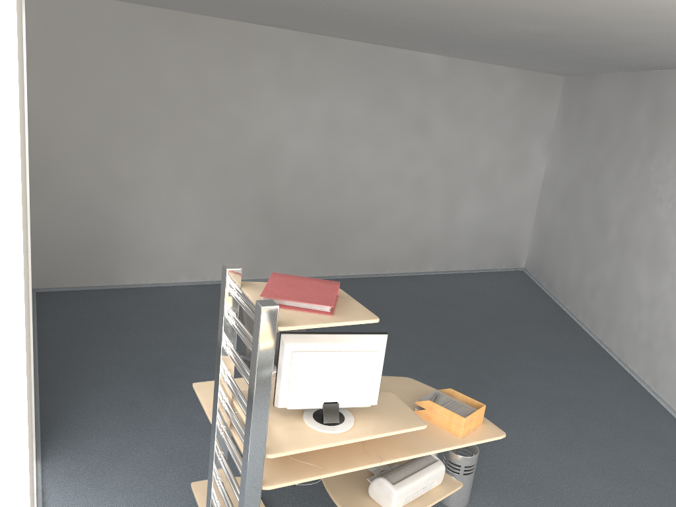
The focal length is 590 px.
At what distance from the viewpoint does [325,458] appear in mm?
2752

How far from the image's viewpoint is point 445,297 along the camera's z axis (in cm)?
758

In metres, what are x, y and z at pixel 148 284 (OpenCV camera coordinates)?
(-2.17, 0.36, 6.69)

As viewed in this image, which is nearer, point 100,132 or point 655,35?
point 655,35

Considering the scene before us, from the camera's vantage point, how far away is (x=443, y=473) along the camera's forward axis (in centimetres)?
334

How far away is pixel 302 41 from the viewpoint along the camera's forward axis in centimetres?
670

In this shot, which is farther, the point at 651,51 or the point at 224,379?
the point at 651,51

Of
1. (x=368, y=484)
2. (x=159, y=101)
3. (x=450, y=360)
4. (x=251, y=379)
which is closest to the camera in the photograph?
(x=251, y=379)

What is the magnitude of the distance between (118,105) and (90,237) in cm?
143

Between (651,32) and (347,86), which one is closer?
(651,32)

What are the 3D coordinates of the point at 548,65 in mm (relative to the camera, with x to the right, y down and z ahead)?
(2536, -2266, 7038)

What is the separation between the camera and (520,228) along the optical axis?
911 centimetres

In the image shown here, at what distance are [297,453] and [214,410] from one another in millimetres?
569

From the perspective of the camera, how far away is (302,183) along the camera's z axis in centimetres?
721

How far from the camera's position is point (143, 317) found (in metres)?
5.85

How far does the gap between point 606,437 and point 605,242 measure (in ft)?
9.33

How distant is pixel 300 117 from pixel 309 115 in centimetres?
12

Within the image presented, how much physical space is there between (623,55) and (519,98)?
3225mm

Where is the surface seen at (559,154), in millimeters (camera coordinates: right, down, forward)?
(3206, -1429, 8474)

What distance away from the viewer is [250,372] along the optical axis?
238cm

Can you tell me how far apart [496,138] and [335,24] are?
146 inches

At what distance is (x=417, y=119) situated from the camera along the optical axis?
25.2 feet

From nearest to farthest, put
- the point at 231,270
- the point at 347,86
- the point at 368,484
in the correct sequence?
the point at 231,270 < the point at 368,484 < the point at 347,86
